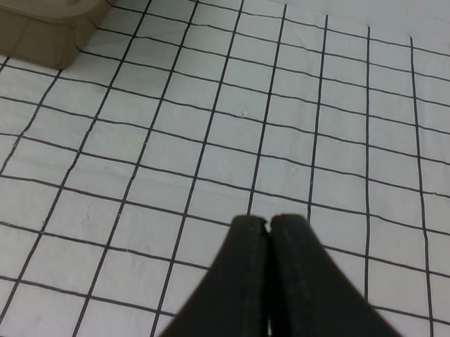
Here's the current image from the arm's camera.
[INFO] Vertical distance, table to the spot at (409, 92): 0 mm.
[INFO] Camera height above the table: 404 mm.
